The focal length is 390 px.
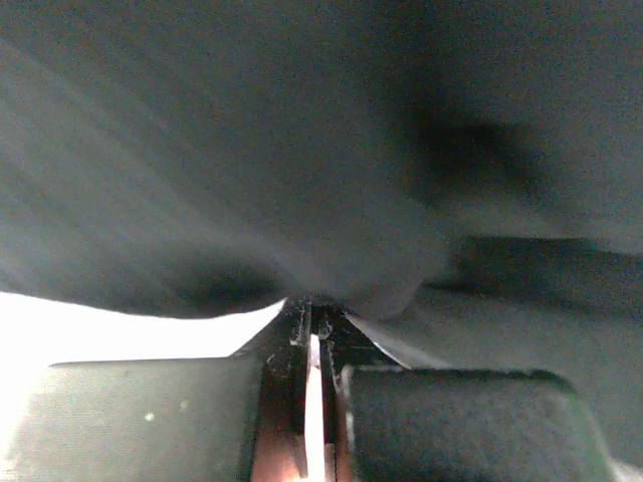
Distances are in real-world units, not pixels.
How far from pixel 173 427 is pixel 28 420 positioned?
11mm

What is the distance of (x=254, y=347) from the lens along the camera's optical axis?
0.09m

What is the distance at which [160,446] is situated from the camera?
0.03 metres

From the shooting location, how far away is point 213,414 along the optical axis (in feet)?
0.14

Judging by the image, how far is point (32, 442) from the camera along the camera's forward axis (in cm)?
2.9

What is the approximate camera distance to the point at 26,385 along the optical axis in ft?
0.10

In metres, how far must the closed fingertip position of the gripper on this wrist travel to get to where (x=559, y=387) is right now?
0.12

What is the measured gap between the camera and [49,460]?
2.8 centimetres

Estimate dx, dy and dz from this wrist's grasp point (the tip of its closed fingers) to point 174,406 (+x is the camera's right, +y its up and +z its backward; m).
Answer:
(-0.012, 0.004, 0.114)

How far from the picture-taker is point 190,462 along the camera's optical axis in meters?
0.04

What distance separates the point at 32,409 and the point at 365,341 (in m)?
0.07

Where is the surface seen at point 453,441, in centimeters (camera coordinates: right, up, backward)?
(1.2, -1.8, -3.5)

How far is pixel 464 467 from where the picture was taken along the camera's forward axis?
0.108 feet

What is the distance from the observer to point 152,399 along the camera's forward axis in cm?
3.2

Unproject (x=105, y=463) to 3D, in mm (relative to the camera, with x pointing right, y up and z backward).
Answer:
(-16, -16, -28)

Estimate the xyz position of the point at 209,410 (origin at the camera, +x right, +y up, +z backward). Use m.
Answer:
(-0.012, -0.018, -0.042)

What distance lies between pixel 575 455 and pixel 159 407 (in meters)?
0.03

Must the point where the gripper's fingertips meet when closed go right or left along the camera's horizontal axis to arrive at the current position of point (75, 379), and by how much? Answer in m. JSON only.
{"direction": "left", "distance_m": 0.019}
